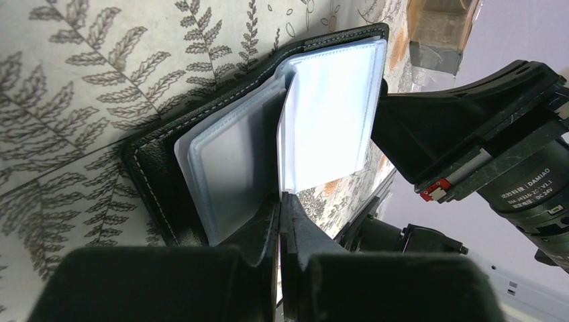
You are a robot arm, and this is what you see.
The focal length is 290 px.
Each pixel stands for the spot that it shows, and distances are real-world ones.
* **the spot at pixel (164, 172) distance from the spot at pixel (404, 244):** 16.9 inches
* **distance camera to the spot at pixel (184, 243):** 4.3 inches
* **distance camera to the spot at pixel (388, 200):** 29.6 inches
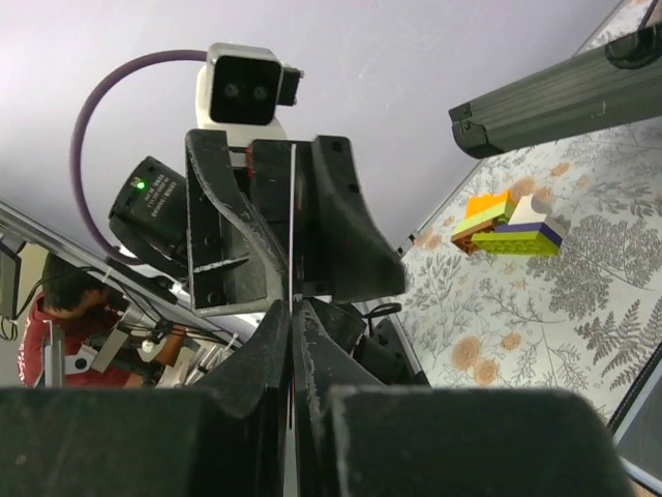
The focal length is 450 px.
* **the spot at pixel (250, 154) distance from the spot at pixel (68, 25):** 22.3 inches
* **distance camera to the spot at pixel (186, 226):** 12.0 inches
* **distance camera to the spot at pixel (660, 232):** 15.4 inches
